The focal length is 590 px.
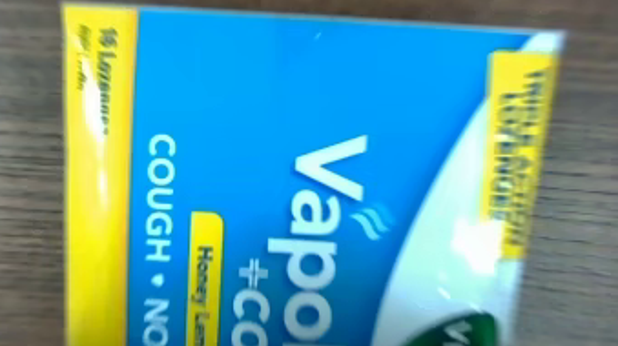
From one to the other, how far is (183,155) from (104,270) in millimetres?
23

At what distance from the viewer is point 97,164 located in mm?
92

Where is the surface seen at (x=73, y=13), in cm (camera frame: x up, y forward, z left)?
(2.5, 9.0, 3.7)

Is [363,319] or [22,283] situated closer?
[363,319]

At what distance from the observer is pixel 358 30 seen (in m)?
0.10

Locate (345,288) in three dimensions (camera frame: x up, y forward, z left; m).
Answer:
(-0.019, 0.097, -0.006)

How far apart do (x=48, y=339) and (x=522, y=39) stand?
11.4 cm

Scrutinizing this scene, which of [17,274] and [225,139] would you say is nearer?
[225,139]

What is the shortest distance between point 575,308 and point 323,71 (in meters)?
0.09

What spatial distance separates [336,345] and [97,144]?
51 millimetres

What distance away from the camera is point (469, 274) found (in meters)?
0.10

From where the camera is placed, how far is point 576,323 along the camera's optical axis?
139 millimetres

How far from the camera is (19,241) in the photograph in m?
0.12

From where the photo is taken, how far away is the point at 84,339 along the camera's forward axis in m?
0.10

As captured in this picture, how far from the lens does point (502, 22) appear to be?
12.8cm

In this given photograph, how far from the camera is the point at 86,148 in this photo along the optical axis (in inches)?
3.62

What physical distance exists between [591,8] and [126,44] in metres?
0.10

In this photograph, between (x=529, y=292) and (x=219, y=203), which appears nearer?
(x=219, y=203)

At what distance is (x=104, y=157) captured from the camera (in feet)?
0.30

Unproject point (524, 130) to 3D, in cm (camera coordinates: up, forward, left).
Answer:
(0.7, 10.0, -3.5)
